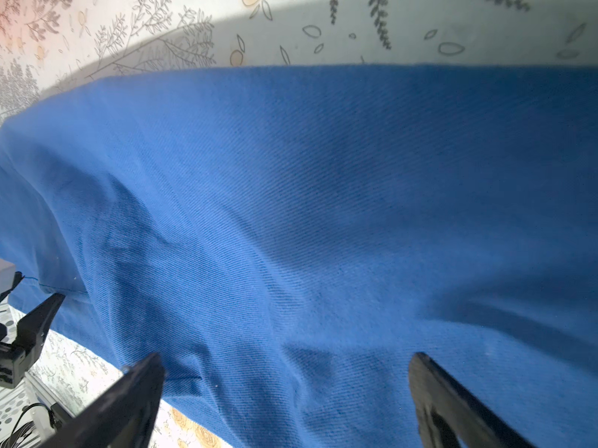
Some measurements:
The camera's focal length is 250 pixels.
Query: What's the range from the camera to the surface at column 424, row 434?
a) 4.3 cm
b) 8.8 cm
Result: b
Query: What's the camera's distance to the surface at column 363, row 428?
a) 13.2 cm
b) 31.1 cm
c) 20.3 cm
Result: a
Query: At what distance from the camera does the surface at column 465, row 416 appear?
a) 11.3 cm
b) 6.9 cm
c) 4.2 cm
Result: b
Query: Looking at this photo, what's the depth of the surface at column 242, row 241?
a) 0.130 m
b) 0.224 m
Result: a
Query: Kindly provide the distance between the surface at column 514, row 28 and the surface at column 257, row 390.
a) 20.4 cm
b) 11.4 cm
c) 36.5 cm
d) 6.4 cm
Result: a
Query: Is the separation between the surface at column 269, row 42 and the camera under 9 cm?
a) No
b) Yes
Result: a
